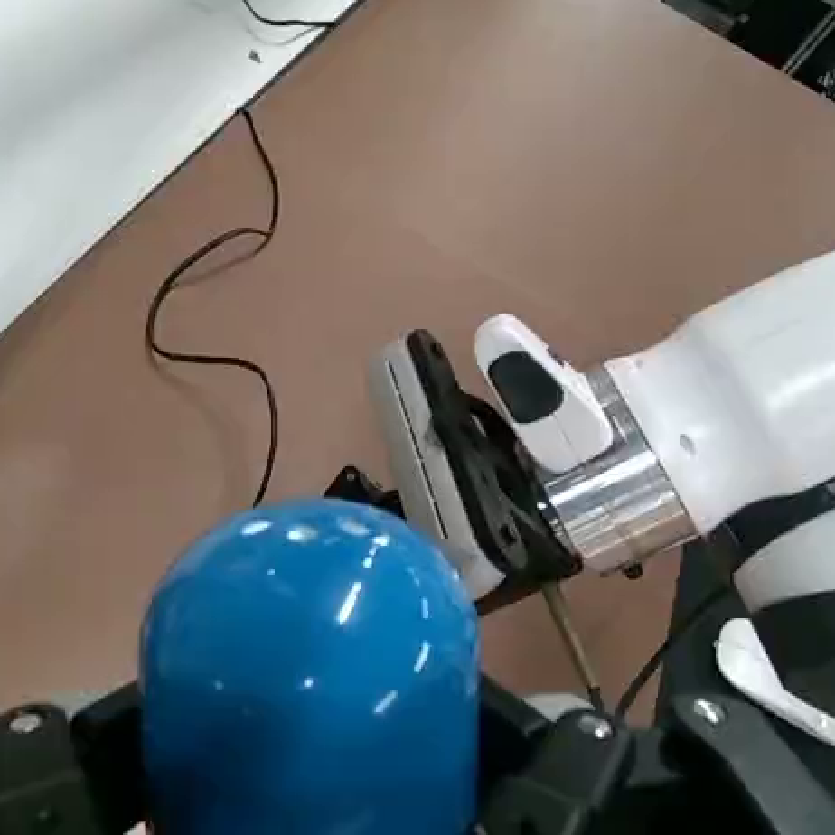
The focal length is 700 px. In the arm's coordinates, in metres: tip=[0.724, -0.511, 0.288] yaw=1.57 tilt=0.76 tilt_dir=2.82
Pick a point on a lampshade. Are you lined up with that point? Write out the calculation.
Lampshade: pixel (309, 644)
Going straight down, the gripper lands at: (335, 638)
Gap right in the image ≈ -0.015 m
Gap up in the image ≈ -0.015 m
Image right, in the arm's axes = (cos(yaw), sin(yaw)) = (cos(1.57), sin(1.57)) = (0.001, 1.000)
Image up, in the arm's axes = (-sin(yaw), cos(yaw)) = (-1.000, 0.001)
Move = gap right × image right + gap up × image up = -0.015 × (0.001, 1.000) + (-0.015) × (-1.000, 0.001) = (0.015, -0.015) m
Goal = tip + move = (0.724, -0.511) + (0.015, -0.015) = (0.739, -0.526) m
Distance to move = √(0.015² + (-0.015)²) = 0.021 m
Lined up (within 0.02 m)? 0.021 ≥ 0.02, so no
